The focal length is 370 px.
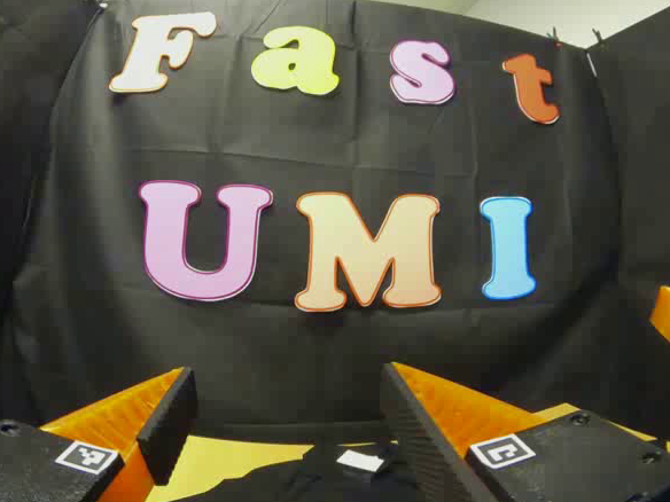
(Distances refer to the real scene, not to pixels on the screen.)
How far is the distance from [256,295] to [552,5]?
2543 millimetres

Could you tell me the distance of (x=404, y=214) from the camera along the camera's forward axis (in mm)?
803

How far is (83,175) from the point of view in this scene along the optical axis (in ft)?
2.226

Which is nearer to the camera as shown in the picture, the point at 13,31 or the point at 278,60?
the point at 13,31

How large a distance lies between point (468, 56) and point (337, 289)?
0.851 metres

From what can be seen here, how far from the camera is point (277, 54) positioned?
2.568 ft

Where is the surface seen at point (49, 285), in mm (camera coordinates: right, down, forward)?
(-667, 129, 671)

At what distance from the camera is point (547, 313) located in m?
0.852

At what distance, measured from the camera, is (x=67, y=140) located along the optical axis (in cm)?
66.4

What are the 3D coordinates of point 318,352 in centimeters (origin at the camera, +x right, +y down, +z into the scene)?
(-3.2, 26.2, 79.4)

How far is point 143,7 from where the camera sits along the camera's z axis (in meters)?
0.733

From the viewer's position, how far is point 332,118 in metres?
0.792

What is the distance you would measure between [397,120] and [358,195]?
0.243 m

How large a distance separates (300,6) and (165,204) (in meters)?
0.761

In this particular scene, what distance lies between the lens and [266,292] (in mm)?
770

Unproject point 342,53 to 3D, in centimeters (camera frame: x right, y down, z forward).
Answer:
(3.4, -57.9, 81.6)

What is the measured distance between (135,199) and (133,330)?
341 mm

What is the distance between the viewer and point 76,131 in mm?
668

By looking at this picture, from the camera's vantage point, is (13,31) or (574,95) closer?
(13,31)

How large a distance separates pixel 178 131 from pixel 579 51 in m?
1.354
